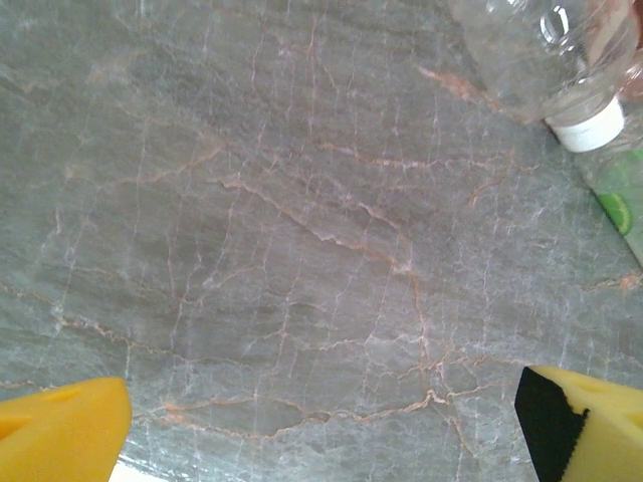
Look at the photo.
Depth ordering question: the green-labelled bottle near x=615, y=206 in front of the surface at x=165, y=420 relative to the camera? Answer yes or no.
No.
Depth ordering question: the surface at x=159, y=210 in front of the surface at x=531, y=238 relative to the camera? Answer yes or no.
Yes.
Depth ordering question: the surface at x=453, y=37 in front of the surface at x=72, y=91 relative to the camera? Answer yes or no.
No.
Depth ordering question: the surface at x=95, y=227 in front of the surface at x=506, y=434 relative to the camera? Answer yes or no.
Yes.
